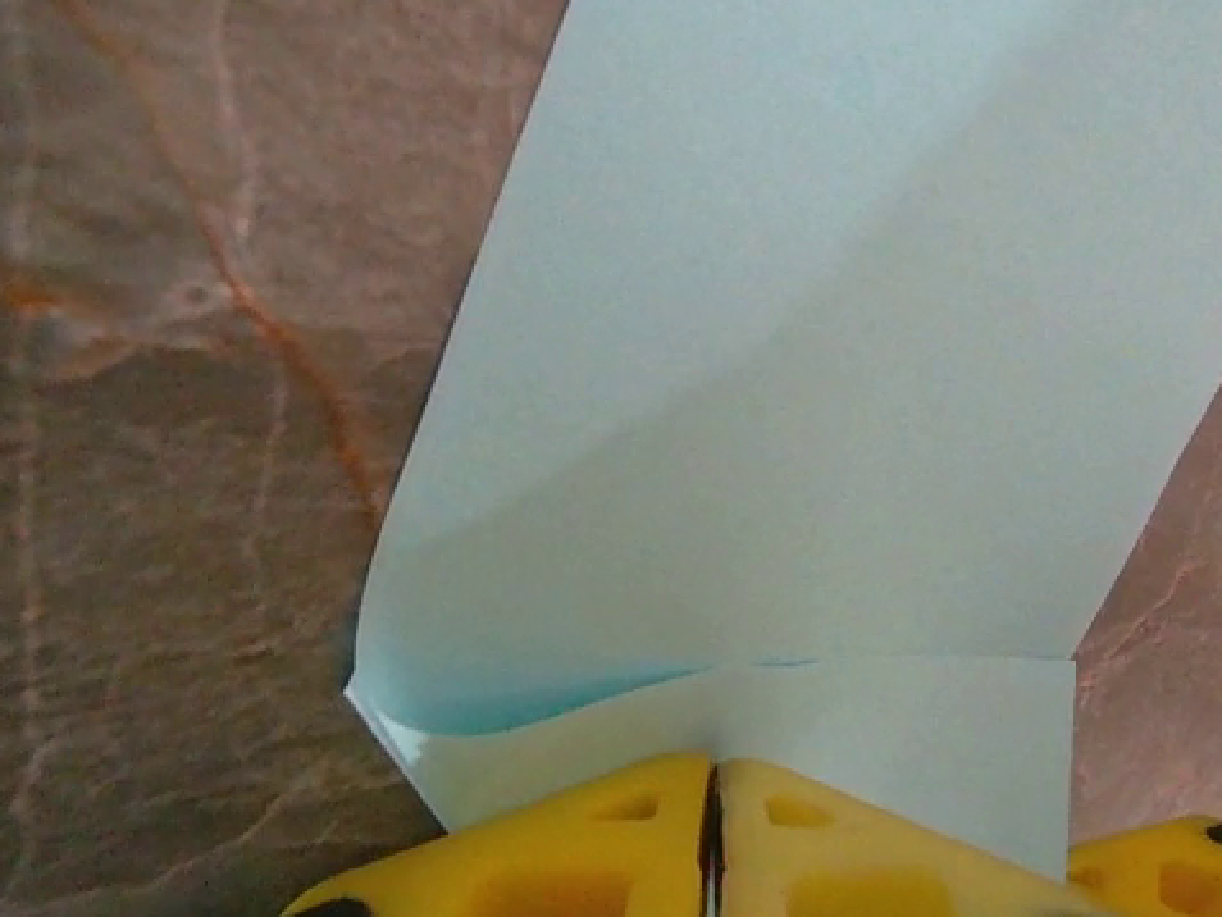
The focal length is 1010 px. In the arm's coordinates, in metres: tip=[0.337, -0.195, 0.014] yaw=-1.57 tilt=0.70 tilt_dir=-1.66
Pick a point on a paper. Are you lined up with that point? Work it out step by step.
Paper: at (913, 288)
Spot straight below the gripper: (696, 805)
Offset right in the image ~ 0.024 m
Offset up in the image ~ 0.045 m
Image right, in the arm's axes = (cos(yaw), sin(yaw)) = (cos(-1.57), sin(-1.57)) = (0.001, -1.000)
Image up, in the arm's axes = (-sin(yaw), cos(yaw)) = (1.000, 0.001)
Move = offset right * image right + offset up * image up = 0.024 * (0.001, -1.000) + 0.045 * (1.000, 0.001) = (0.045, -0.024) m
New position = tip + move = (0.337, -0.195) + (0.045, -0.024) = (0.382, -0.219) m
Length of the move = sqrt(0.045**2 + (-0.024)**2) = 0.051 m
Lined up (within 0.02 m)? 0.051 >= 0.02, so no
